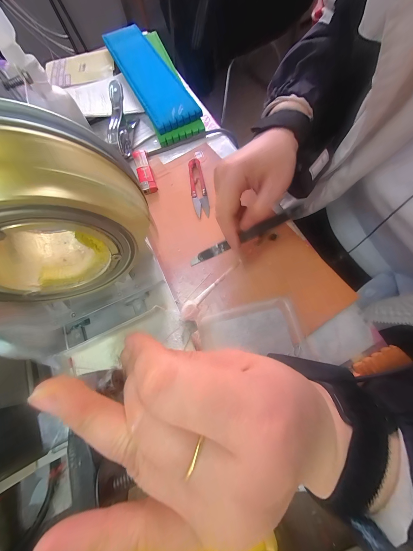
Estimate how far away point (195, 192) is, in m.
0.30
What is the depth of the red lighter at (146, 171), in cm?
32.6
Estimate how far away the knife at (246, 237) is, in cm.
23.0
